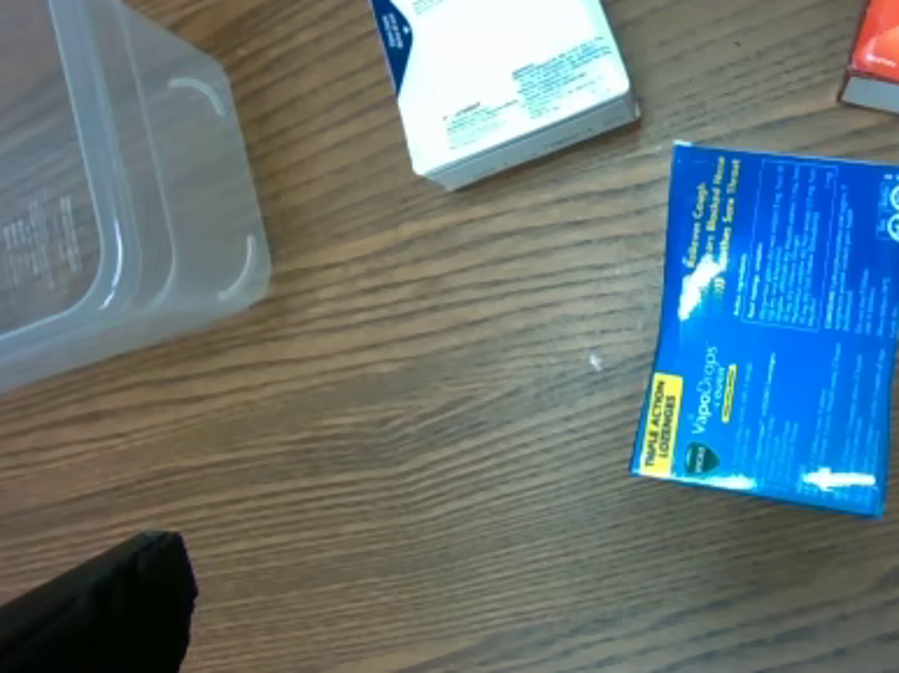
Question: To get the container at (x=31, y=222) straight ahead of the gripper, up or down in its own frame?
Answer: down

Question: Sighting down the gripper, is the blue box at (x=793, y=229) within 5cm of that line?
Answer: No.

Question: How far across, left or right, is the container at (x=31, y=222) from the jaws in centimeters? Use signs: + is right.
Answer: -23.4

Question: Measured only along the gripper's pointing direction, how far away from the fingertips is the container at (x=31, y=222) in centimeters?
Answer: 25.2

